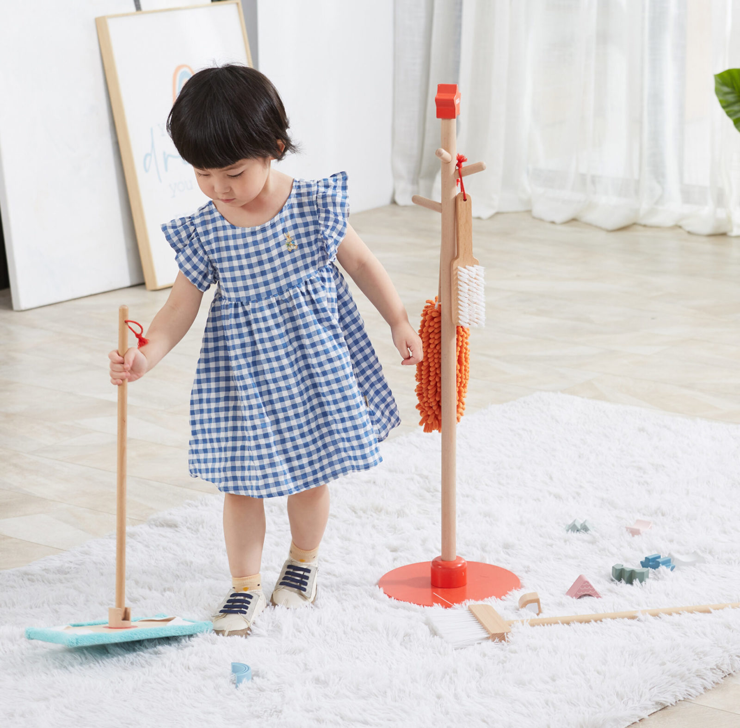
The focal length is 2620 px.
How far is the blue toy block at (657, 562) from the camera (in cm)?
417.5
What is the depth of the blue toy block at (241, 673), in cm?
386.1
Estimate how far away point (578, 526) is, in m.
4.35
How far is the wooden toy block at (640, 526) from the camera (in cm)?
433.1
